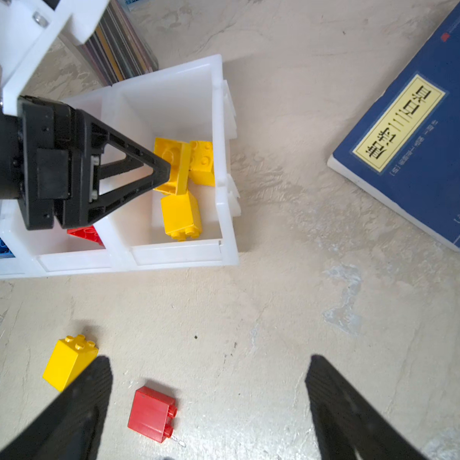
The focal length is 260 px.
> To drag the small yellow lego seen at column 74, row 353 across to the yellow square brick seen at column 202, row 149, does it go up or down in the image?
Up
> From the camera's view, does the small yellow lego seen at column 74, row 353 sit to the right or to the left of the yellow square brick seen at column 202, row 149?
Left
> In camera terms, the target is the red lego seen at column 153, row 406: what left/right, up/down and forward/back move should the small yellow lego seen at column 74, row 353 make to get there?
Right 0.087 meters, down 0.038 meters and back 0.020 meters
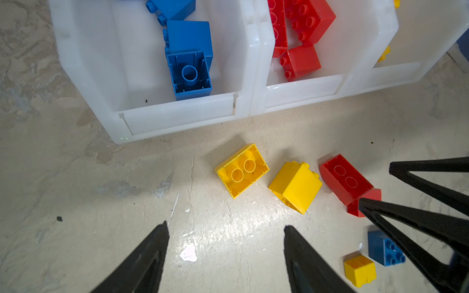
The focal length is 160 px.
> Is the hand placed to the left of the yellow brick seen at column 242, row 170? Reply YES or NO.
YES
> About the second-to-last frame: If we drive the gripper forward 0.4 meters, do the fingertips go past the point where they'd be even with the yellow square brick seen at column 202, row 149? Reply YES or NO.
YES
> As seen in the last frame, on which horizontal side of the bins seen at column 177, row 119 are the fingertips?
Right
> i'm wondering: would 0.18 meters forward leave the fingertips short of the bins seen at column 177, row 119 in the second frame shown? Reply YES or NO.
NO
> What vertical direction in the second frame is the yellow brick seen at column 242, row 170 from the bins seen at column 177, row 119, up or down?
Down
